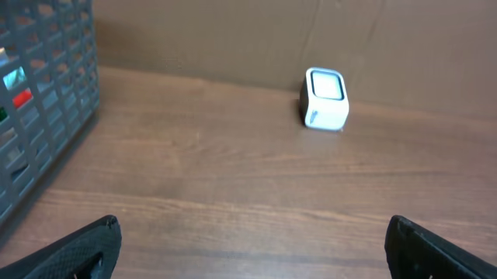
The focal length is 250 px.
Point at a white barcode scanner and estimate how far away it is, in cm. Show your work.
Pixel: (323, 93)
Opposite edges: (324, 69), (324, 129)
Span in the image = 129 − 69 = 60 px
True span ≈ 13.8 cm
Distance = focal length × true span / span in the image = 250 × 13.8 / 60 = 57.5 cm
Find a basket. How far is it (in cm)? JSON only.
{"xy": [49, 76], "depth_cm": 28.9}
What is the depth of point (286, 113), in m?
0.579
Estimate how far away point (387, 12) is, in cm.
55.4
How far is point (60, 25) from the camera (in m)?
0.285
